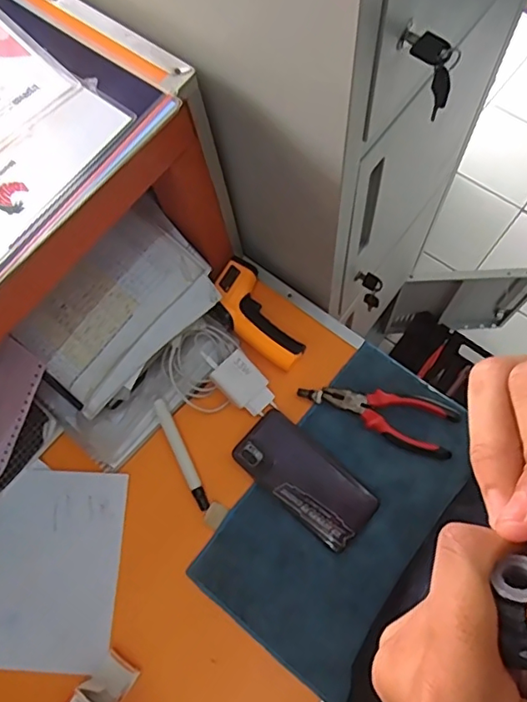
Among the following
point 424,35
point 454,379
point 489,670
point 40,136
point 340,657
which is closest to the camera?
point 489,670

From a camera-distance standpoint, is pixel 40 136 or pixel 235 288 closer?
pixel 40 136

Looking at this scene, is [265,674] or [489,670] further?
[265,674]

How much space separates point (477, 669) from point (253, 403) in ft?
1.626

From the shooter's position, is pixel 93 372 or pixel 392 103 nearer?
pixel 392 103

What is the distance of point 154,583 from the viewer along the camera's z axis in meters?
0.604

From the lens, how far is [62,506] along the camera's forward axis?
0.640 m

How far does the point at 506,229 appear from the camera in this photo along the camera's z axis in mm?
1681

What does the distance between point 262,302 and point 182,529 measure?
29.0cm

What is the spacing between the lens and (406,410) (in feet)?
2.062

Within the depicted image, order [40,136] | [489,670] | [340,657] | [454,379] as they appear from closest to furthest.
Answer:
[489,670], [40,136], [340,657], [454,379]

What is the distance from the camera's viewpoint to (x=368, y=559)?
59.0 cm

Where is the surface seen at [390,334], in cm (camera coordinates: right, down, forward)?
(35.8, -4.6, 152.9)

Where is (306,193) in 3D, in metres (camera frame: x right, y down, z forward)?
(0.042, -0.152, 0.526)

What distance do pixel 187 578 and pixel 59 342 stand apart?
0.963 feet

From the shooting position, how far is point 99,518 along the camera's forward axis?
2.074ft

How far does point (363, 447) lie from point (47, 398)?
379 millimetres

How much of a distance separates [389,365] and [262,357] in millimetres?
155

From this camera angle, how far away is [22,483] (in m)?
0.648

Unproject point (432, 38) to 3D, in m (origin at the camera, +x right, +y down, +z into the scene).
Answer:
(0.118, -0.218, 0.379)

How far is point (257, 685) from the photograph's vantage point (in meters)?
0.567

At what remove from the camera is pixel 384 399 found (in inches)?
24.82

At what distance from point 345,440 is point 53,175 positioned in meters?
0.410
